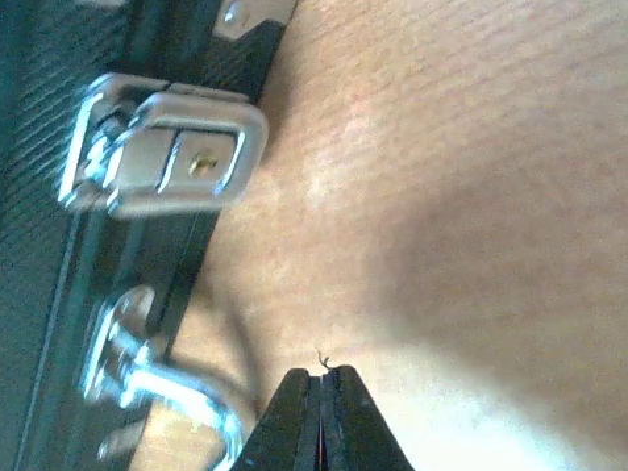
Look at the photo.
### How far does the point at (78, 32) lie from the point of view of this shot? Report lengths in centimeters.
8.1 centimetres

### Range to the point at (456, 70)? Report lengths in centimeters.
9.5 centimetres

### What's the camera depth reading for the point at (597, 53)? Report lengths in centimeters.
8.0 centimetres

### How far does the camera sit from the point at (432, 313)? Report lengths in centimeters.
10.3 centimetres

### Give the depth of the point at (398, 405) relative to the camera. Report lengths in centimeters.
11.0 centimetres

